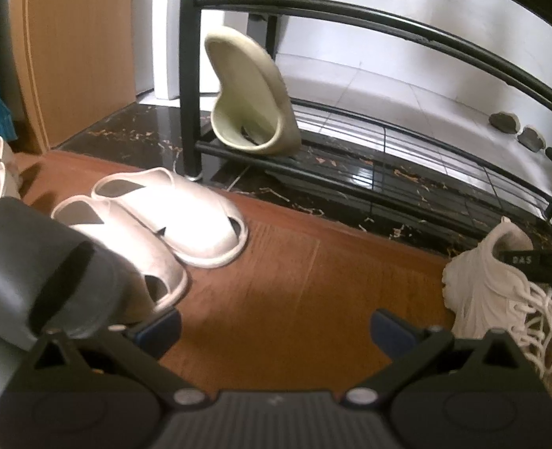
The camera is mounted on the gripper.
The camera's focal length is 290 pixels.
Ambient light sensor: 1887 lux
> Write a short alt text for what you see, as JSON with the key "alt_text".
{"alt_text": "Pale shoes on a brown floor beside a black metal rack, seen past a dark gripper"}
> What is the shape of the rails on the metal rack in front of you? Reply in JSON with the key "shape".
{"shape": "long, thin bars"}
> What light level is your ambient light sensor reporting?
The ambient light sensor is reporting 1887 lux.
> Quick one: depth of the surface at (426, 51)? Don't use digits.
one hundred twenty-four centimetres
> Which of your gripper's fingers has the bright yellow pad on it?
Neither does, as the pads on my gripper's fingers are dark blue-grey.
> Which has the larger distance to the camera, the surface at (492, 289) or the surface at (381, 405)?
the surface at (492, 289)
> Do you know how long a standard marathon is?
A standard marathon is 42.195 kilometres long, or about 26.2 miles.
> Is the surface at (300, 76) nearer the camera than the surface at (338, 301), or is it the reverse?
the surface at (338, 301)
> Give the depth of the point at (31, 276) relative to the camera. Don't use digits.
fourteen centimetres
